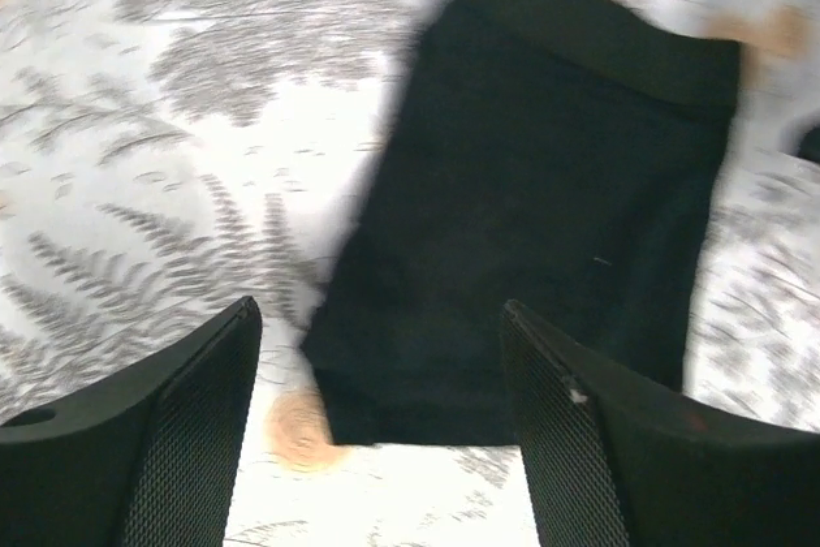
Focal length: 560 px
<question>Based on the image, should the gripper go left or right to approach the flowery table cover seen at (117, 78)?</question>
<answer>left</answer>
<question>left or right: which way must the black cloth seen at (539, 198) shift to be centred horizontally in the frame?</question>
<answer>left</answer>
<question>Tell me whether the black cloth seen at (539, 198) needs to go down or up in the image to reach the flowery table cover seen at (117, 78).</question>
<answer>up</answer>
